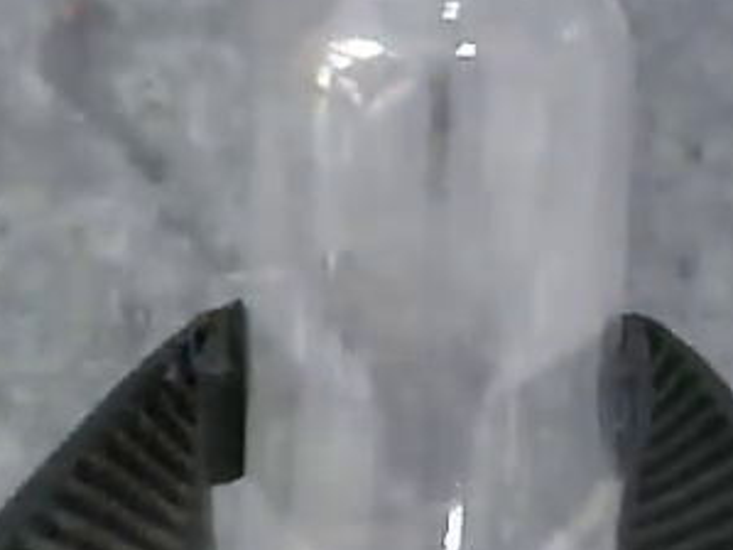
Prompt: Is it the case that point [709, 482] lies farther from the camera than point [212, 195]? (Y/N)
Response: N.

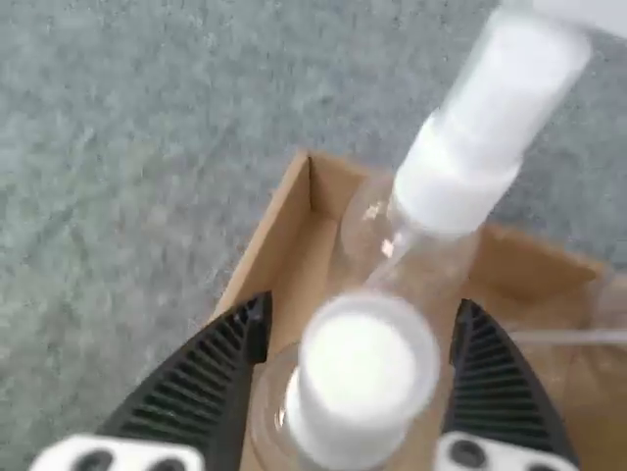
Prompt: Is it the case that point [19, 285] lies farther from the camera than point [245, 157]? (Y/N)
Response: N.

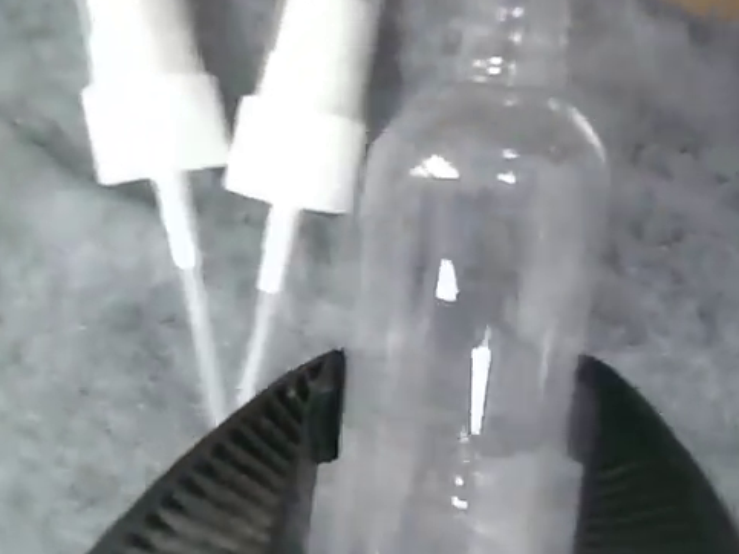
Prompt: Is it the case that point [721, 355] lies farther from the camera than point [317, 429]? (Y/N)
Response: Y.

